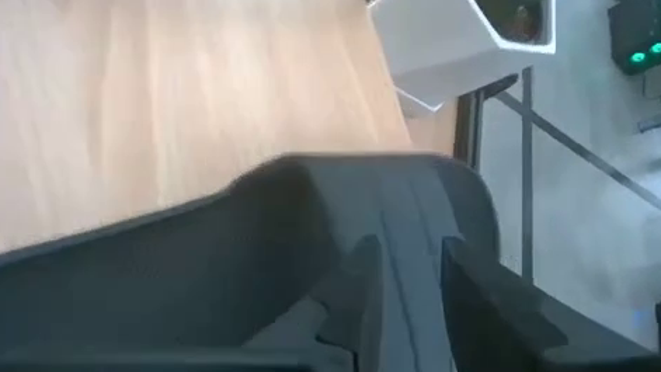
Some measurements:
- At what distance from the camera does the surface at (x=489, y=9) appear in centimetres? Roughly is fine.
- ~34cm
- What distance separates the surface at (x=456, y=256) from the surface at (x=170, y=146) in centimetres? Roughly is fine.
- ~12cm
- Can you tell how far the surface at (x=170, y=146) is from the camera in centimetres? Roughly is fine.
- ~17cm
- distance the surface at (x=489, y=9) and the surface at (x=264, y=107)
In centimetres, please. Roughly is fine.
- ~23cm
